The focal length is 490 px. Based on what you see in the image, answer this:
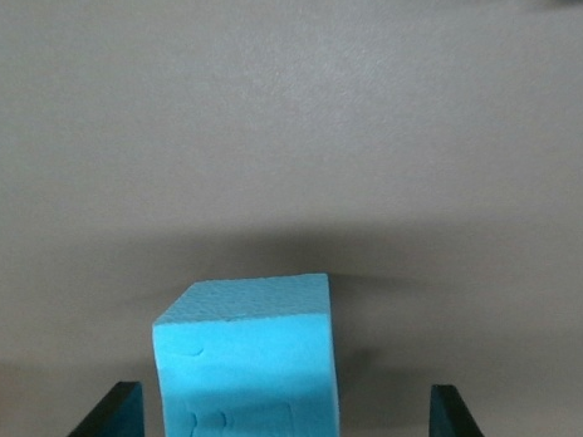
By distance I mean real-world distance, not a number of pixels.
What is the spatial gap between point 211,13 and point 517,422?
0.739ft

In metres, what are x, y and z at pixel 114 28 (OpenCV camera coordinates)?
(-0.073, -0.079, 0.204)

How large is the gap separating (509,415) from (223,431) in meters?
0.137

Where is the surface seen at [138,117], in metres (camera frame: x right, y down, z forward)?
(-0.064, -0.043, 0.208)

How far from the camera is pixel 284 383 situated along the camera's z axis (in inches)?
6.13

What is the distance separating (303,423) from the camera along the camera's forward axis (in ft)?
0.513

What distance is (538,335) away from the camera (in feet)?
0.697

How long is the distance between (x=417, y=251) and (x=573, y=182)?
74 mm

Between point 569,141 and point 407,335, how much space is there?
110 mm

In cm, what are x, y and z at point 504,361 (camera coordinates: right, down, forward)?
(9.6, 6.4, 21.4)

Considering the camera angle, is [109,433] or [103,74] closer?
[109,433]

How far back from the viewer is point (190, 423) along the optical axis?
15.8cm

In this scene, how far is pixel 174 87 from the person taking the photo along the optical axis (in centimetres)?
20.6

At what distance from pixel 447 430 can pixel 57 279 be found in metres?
0.172

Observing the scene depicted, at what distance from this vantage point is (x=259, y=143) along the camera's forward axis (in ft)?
0.680

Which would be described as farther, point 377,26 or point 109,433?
point 377,26

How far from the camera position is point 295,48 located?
0.202 m

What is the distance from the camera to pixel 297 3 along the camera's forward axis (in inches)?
7.88

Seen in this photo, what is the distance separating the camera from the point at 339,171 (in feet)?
0.680

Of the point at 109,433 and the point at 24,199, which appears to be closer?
the point at 109,433

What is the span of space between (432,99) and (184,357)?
0.461 ft
